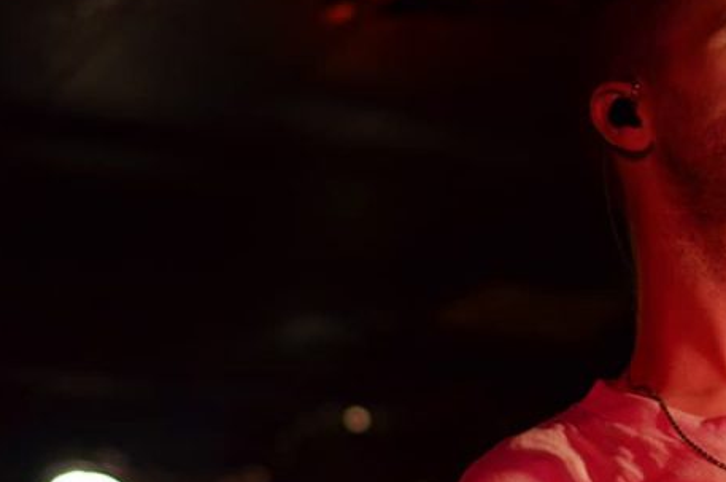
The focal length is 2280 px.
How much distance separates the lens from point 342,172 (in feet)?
21.7

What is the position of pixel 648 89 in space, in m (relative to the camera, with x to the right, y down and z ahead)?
(0.36, -0.19, 2.85)

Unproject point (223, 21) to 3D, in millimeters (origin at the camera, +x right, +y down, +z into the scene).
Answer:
(-347, -546, 5748)

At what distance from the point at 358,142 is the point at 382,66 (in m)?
0.50

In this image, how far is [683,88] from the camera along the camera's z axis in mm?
2769

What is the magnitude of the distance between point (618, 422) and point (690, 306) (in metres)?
0.19

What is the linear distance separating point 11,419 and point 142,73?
1.42 m

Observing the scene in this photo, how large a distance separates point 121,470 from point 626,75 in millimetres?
4208

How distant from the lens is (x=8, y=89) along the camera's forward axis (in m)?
6.21

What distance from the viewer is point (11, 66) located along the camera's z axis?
6082 millimetres

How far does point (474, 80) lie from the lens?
604cm

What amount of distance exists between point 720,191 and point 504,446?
1.29ft

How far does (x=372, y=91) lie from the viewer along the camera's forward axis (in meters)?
6.13

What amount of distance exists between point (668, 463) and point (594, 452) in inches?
3.9

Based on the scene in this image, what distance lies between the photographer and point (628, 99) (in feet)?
9.49

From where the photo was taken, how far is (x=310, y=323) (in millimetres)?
7709

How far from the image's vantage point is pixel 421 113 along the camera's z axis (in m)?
6.26

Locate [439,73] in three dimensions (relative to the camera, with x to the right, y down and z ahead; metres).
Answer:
(0.20, -0.44, 6.02)
